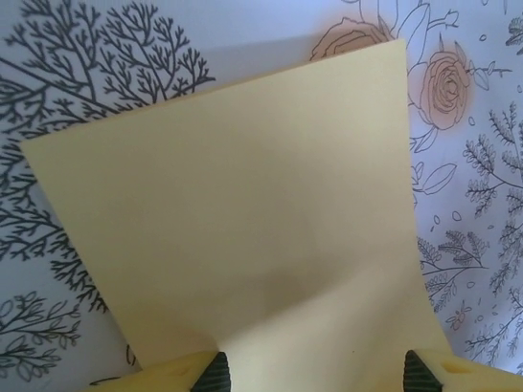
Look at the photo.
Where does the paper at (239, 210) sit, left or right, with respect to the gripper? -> Left
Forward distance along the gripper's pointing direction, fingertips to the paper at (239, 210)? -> 13 millimeters
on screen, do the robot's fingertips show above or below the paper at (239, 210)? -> Below
